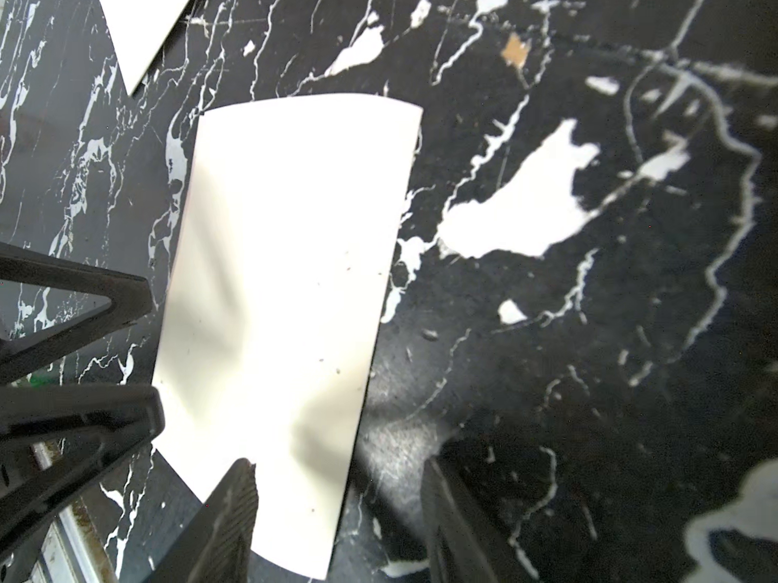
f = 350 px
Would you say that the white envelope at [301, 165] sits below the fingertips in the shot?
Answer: No.
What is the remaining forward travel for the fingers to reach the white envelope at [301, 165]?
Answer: Estimated 6.8 cm.
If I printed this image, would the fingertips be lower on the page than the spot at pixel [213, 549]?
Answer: No.
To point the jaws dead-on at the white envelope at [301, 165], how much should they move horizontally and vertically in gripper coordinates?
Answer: Shift 1.5 cm to the left and 6.4 cm up.
